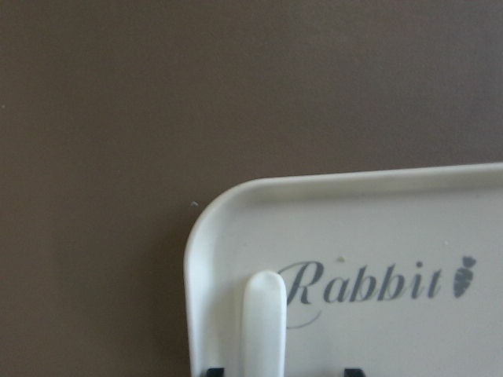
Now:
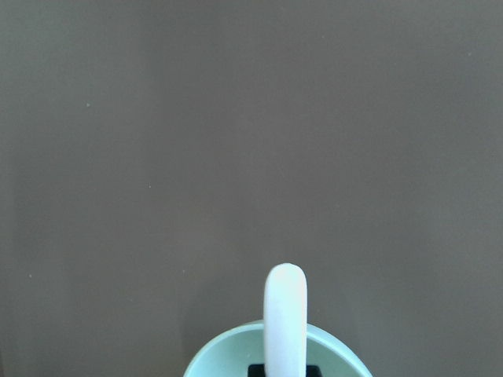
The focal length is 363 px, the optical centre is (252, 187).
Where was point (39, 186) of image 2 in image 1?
out of view
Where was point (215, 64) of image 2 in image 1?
out of view
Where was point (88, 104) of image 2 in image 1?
out of view
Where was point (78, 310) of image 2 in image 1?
out of view
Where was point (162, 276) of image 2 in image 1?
out of view
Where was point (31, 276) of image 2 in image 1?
out of view
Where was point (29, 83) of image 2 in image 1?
out of view
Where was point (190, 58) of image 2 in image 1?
out of view
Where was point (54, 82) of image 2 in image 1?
out of view
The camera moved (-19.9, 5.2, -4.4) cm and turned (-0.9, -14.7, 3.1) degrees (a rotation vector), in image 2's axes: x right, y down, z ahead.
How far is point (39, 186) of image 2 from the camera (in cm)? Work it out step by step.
Same point in image 1: out of view, so can't triangulate
Estimated depth ~ 34.2 cm
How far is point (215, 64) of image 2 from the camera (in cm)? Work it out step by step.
Same point in image 1: out of view, so can't triangulate
Estimated depth ~ 28.3 cm
